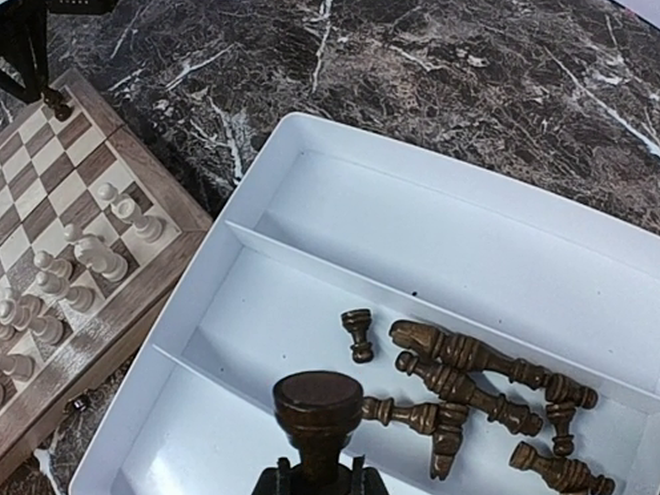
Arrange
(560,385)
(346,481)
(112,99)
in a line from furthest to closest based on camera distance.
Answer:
(112,99) > (560,385) > (346,481)

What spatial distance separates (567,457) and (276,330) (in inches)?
6.81

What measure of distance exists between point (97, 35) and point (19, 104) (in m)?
0.120

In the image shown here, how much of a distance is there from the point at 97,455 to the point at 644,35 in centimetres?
50.8

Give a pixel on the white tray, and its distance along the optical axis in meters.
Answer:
(463,228), 0.258 meters

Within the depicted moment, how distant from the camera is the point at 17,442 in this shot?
0.746 ft

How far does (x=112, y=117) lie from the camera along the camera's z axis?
1.061 feet

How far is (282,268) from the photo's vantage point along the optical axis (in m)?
0.268

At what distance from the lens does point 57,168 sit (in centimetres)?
31.3

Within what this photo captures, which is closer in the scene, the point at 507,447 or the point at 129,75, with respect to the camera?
the point at 507,447

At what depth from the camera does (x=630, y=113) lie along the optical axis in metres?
0.273

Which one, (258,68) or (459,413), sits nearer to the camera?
(459,413)

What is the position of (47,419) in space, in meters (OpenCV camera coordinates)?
(-0.180, 0.110, 0.238)

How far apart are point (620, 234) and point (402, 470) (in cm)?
16.9

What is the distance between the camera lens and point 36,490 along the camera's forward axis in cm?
23.2

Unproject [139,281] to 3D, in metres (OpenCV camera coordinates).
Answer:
(-0.114, 0.020, 0.256)

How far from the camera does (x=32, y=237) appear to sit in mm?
289

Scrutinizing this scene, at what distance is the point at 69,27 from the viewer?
0.468 m
